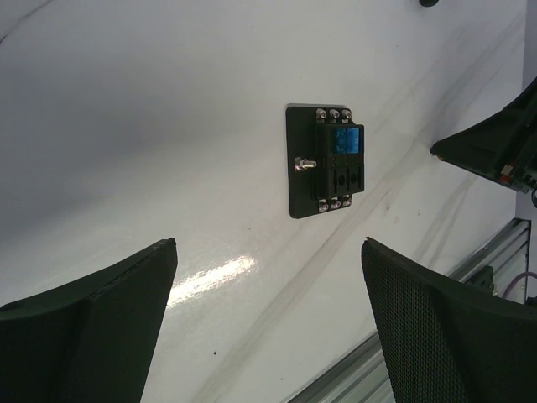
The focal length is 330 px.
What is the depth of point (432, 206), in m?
0.404
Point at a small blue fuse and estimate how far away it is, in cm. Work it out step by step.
Location: (353, 133)
Edges: (352, 128), (352, 153)
Span in pixels = 153 − 128 = 25 px
Real span ≈ 1.9 cm
Depth = focal length × real span ÷ span in pixels = 330 × 1.9 ÷ 25 = 25.1 cm
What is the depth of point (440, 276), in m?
0.099
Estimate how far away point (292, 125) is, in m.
0.247
